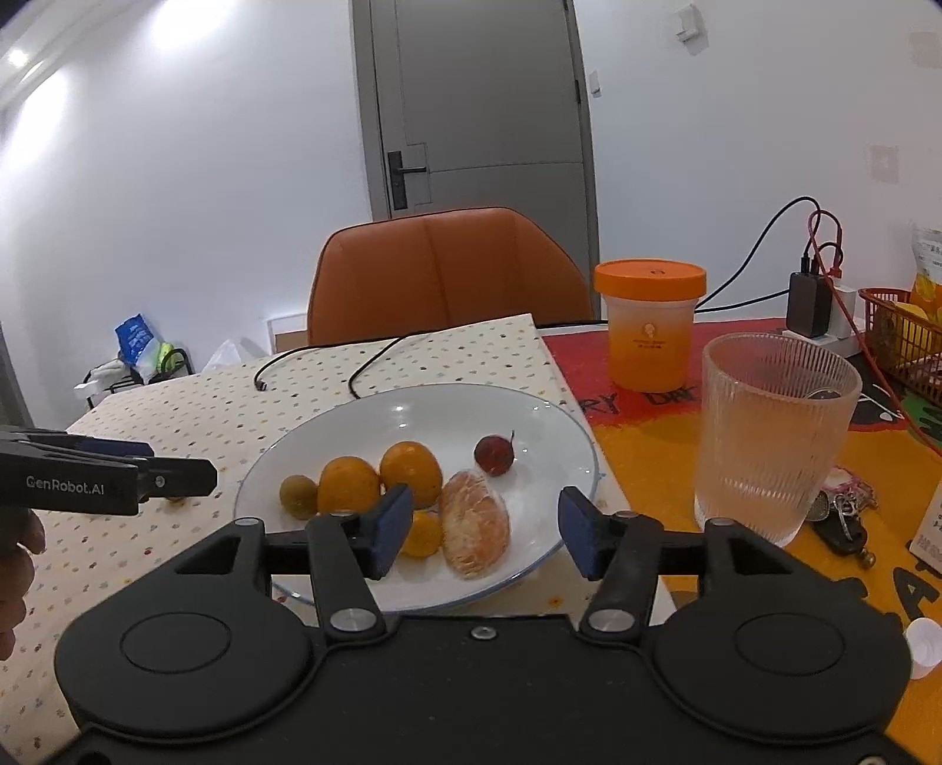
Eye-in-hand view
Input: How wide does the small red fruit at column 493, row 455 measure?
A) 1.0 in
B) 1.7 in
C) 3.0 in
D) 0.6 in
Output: A)
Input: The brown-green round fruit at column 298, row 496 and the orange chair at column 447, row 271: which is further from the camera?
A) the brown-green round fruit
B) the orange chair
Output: B)
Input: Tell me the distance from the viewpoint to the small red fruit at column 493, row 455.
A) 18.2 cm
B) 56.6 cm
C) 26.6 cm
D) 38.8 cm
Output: C)
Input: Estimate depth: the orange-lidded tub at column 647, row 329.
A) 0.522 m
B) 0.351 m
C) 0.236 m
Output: B)
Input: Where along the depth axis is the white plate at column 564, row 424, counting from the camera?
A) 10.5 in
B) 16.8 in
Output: A)
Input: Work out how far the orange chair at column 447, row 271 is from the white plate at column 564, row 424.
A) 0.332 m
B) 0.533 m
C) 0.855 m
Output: B)
